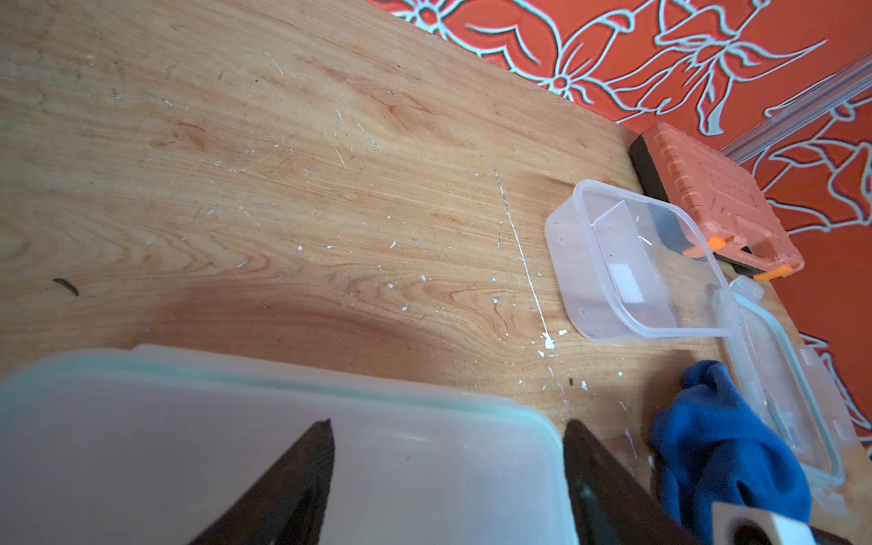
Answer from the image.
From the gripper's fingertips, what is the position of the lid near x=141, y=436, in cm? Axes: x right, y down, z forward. (-13.2, 2.0, 3.9)
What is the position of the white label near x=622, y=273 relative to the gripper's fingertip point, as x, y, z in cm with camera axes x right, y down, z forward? (20.5, -4.0, 25.0)
